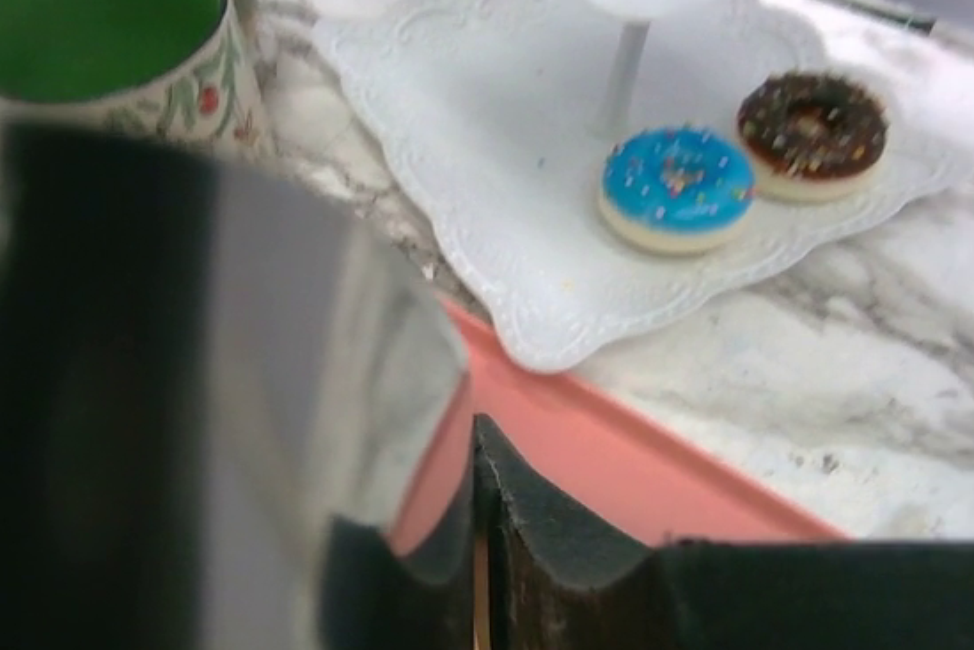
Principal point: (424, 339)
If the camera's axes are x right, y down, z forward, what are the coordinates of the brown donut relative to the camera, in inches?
(7.3, -4.0, 12.9)
